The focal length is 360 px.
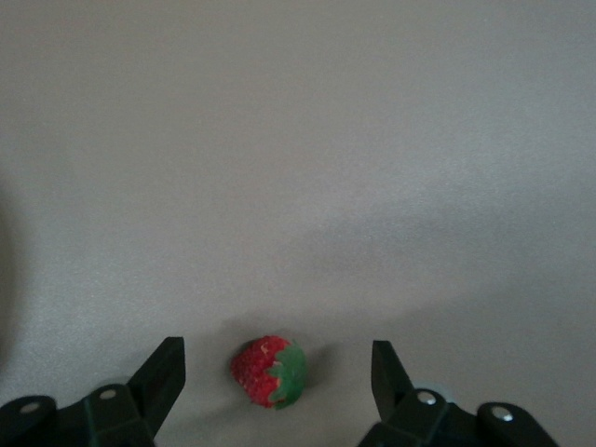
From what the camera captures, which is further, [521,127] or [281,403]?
[521,127]

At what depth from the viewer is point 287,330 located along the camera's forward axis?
0.187 metres

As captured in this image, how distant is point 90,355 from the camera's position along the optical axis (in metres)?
0.177

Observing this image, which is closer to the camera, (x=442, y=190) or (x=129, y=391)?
(x=129, y=391)

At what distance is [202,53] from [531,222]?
213 mm

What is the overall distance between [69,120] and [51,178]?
0.033 m

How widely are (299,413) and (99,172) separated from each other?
163mm

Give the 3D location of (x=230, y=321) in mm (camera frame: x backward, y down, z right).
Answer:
(-185, 48, -36)

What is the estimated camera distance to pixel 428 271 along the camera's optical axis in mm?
198

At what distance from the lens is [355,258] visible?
196 millimetres

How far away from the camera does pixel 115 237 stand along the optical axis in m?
0.187

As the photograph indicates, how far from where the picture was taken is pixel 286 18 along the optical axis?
213mm

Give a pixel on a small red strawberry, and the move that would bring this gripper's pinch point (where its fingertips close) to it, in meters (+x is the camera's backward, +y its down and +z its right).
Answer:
(268, 371), offset (0.000, 0.003, -0.004)

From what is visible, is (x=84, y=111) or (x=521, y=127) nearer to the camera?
(x=84, y=111)

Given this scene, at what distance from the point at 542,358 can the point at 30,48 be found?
32.9cm

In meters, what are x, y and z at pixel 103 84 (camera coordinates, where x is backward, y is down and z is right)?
(-0.198, -0.079, -0.109)

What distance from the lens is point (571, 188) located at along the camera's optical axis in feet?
0.697

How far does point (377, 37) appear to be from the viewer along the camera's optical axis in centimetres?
21.7
